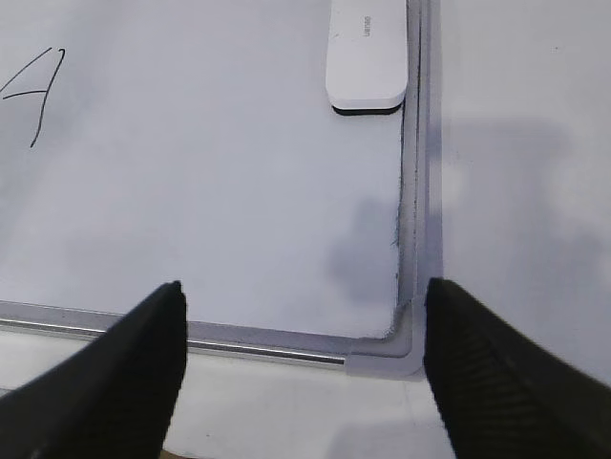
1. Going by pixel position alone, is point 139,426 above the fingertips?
no
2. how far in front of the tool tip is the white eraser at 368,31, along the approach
29.7 centimeters
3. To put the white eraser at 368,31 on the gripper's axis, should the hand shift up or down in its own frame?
up
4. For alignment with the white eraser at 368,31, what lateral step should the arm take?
right: 5.7 centimeters
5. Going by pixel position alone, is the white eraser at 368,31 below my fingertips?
no
